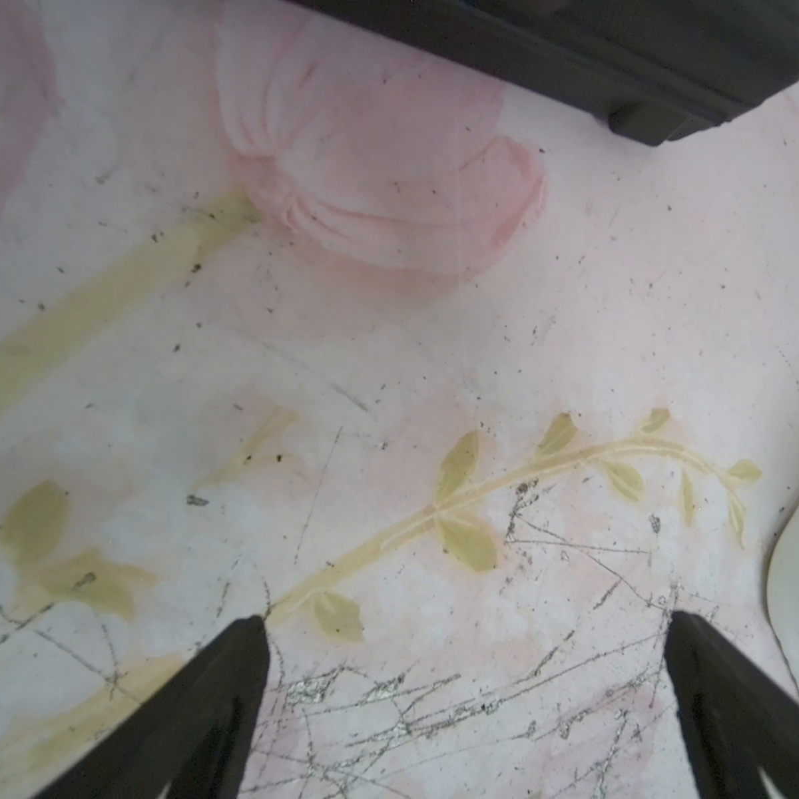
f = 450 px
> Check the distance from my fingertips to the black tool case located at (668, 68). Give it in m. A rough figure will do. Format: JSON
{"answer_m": 0.17}
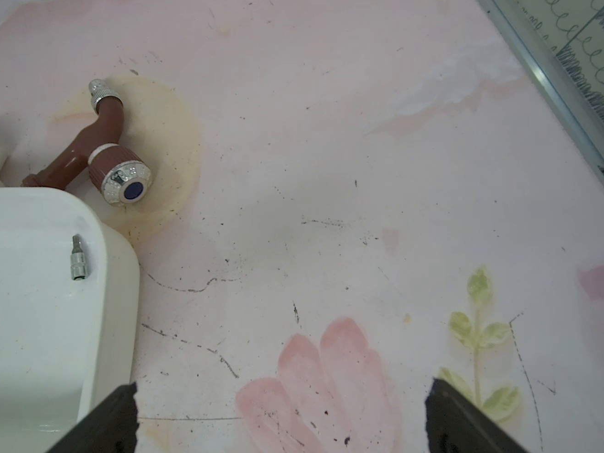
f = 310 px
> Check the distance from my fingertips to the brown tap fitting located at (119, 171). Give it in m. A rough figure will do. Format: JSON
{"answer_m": 0.19}
